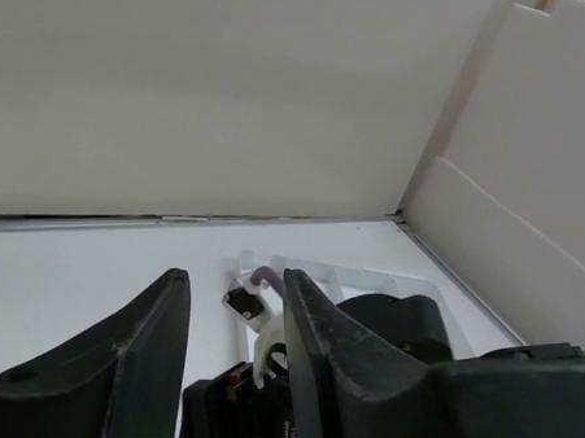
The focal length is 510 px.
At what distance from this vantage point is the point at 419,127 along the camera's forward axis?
3.371ft

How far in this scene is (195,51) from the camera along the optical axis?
2.291 ft

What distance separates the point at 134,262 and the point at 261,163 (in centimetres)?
28.8

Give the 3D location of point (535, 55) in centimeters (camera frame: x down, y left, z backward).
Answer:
(-28.5, -42.0, -91.0)

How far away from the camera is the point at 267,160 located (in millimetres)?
878

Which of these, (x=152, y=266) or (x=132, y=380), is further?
(x=152, y=266)

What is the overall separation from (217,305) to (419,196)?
1.983 feet

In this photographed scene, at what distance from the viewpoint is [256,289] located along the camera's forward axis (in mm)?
341

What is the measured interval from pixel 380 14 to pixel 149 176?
44.7 centimetres

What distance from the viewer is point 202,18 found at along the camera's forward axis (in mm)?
677

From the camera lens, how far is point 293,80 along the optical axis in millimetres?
810

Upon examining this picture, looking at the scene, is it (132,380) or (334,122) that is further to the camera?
(334,122)

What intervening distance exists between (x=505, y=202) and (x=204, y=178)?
1.825ft

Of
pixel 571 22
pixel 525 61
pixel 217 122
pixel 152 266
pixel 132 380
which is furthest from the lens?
pixel 525 61

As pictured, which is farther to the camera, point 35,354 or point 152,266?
point 152,266

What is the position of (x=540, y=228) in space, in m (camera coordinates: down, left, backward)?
(0.017, -0.429, -0.912)

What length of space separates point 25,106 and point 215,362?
404 millimetres

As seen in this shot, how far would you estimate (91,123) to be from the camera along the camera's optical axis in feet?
2.24

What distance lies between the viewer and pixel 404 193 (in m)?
1.13

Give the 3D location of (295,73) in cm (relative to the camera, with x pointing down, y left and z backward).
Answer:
(-23.0, -0.3, -80.3)

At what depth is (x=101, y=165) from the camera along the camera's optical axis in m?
0.73

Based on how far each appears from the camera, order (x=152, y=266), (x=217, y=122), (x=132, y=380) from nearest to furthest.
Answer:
(x=132, y=380), (x=152, y=266), (x=217, y=122)

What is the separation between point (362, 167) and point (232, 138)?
30.4cm
